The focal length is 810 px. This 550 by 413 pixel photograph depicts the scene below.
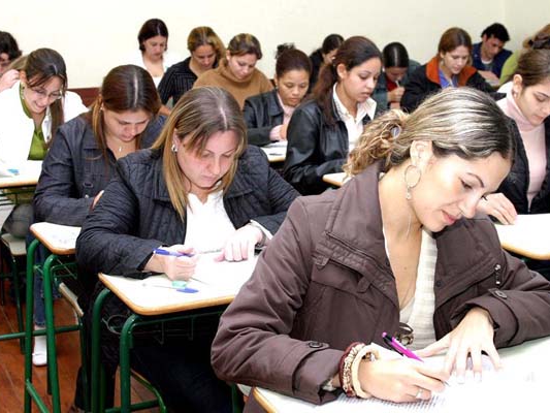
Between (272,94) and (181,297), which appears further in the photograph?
(272,94)

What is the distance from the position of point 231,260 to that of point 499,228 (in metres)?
0.96

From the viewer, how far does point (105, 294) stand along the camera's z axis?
86.7 inches

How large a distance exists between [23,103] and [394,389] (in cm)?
280

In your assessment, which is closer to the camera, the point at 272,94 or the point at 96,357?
the point at 96,357

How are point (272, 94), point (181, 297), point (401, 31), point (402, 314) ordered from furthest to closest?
point (401, 31), point (272, 94), point (181, 297), point (402, 314)

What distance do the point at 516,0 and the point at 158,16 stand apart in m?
3.80

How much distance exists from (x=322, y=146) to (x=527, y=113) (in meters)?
1.00

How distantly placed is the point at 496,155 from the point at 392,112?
11.4 inches

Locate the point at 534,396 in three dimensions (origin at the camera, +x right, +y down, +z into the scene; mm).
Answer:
(465, 342, 1459)

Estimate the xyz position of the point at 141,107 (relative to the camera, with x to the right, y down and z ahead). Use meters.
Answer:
(-0.48, -0.35, 2.93)

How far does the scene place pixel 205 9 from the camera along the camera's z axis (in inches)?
276

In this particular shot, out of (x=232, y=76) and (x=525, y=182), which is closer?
(x=525, y=182)

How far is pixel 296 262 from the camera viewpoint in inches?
62.4

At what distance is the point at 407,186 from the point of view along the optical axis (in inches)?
64.5

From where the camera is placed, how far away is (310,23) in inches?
296

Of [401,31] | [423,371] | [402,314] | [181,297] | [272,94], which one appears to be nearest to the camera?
[423,371]

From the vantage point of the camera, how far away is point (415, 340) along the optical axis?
1745mm

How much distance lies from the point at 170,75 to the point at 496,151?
473cm

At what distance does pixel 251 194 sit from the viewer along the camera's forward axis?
2588 mm

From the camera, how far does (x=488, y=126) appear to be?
5.12 feet

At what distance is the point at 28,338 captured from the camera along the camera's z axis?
287cm

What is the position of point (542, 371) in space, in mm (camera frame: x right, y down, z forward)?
(518, 319, 1577)
